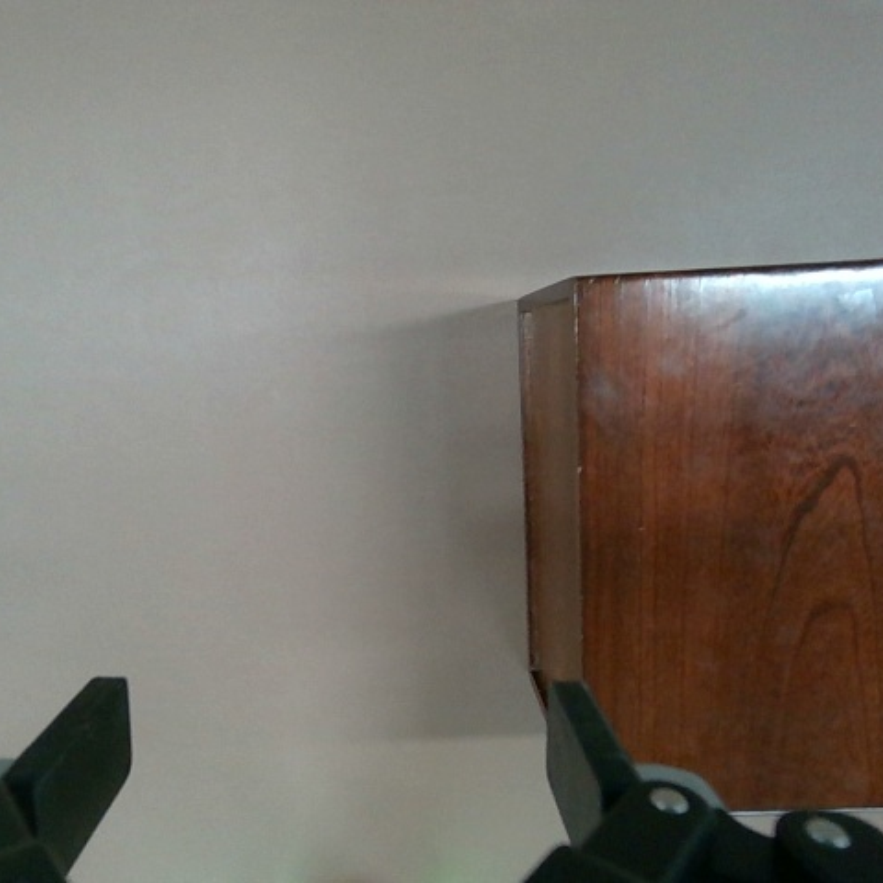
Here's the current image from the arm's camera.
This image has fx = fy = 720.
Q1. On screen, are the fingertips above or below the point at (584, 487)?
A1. Below.

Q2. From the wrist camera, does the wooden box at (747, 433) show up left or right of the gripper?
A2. Right.

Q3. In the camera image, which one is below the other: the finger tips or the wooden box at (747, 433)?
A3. The finger tips.

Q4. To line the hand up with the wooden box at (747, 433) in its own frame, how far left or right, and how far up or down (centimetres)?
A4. Right by 22.5 cm; up by 4.9 cm.

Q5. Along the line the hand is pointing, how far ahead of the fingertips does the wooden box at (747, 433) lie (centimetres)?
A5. 26.0 cm.

